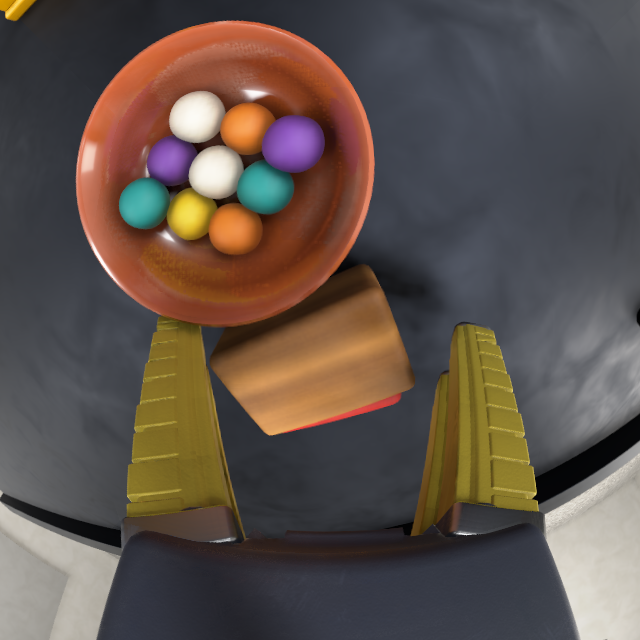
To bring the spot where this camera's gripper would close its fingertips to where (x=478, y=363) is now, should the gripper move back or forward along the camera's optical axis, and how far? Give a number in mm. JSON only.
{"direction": "back", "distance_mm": 43}

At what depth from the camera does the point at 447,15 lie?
8.4 cm

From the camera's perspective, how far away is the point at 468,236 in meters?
0.143

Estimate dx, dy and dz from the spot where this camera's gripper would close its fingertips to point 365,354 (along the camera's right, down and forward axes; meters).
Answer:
(0.016, -0.001, -0.017)

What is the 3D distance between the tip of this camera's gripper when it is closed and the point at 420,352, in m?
0.067

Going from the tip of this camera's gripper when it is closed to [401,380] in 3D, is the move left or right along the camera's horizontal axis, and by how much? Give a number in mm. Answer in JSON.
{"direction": "right", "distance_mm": 35}

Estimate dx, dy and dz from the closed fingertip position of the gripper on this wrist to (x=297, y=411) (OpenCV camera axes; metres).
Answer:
(-0.015, 0.030, -0.001)

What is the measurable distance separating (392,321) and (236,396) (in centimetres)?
8.4

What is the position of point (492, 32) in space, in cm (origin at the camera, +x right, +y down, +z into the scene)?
(9.3, -15.5, 8.5)

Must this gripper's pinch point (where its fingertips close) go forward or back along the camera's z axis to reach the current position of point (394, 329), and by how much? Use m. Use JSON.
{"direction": "back", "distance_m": 0.021}

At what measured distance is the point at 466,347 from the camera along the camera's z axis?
115mm

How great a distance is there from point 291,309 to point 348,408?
0.057 metres

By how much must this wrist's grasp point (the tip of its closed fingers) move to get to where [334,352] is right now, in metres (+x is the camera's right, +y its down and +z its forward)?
(0.003, -0.002, -0.017)

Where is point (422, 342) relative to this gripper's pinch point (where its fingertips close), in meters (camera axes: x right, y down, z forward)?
(0.059, -0.003, 0.028)

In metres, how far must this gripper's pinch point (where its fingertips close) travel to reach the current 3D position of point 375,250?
0.058

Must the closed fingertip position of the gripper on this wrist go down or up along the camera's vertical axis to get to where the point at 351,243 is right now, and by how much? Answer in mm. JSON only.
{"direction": "up", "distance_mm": 43}

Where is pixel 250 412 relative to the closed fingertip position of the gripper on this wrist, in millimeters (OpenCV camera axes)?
(-40, 31, 0)

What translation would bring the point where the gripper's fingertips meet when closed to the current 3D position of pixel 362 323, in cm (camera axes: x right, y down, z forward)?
(1.4, -1.5, -2.4)

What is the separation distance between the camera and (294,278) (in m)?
0.116

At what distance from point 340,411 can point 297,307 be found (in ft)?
0.187
